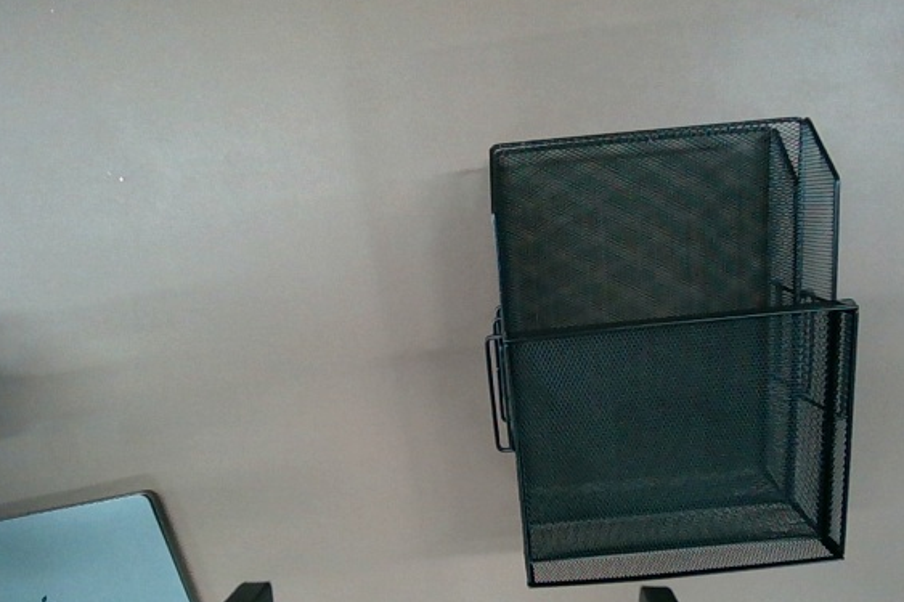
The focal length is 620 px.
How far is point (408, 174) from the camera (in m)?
0.55
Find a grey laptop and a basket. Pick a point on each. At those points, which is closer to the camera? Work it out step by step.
Grey laptop: pixel (87, 586), depth ≈ 64.4 cm
Basket: pixel (671, 341), depth ≈ 58.1 cm
Comparison: 58.1 < 64.4
Closer: basket
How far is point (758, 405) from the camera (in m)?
0.59
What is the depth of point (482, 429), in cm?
61.0
